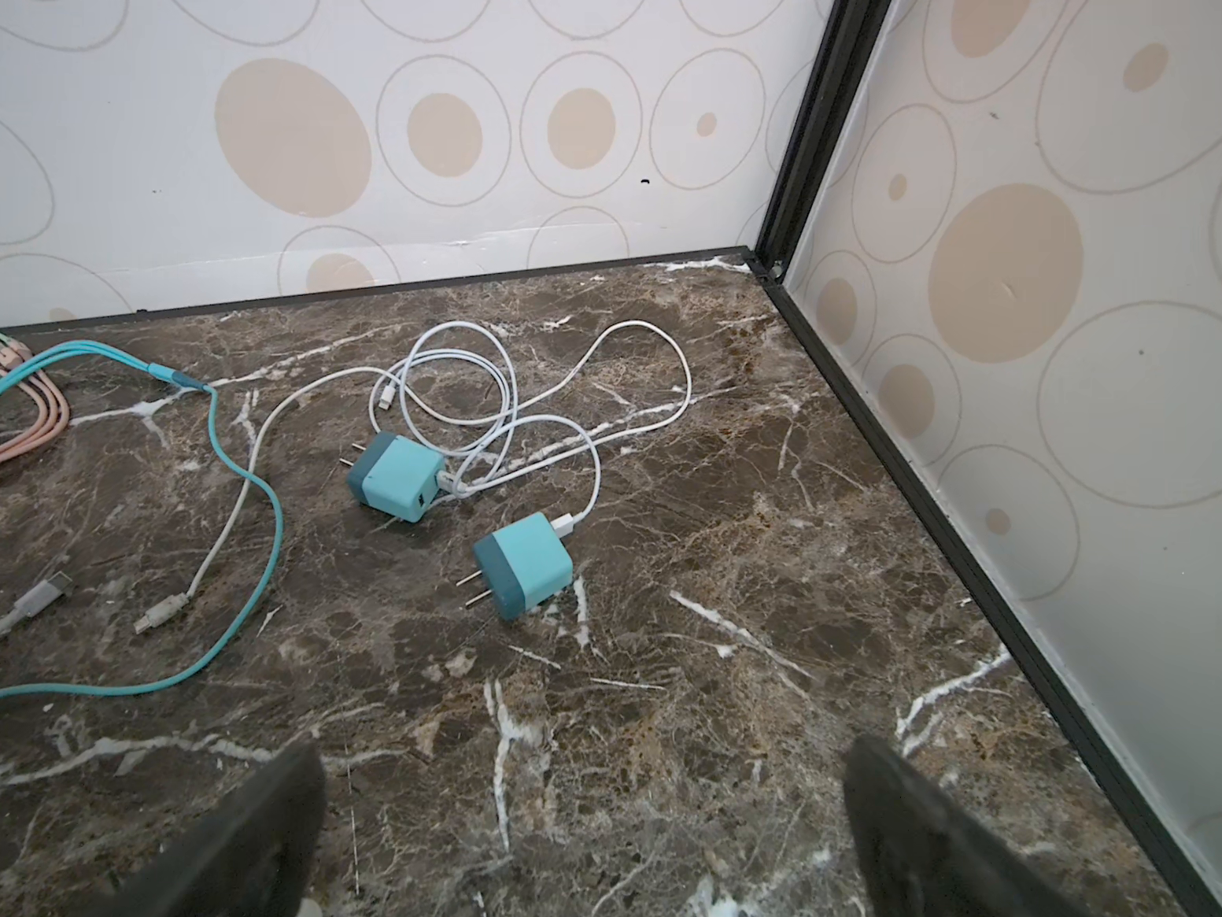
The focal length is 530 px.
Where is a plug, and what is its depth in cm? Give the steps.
Position in the image: (393, 477)
Opposite edges: (359, 460), (437, 493)
Size in pixels = √((437 − 359)² + (493 − 460)²) = 85 px
Real size ≈ 5.0 cm
Distance = focal length × real size ÷ size in pixels = 530 × 5.0 ÷ 85 = 31.2 cm
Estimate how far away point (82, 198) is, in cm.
39.5
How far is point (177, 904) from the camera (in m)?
0.063
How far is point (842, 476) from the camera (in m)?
0.365
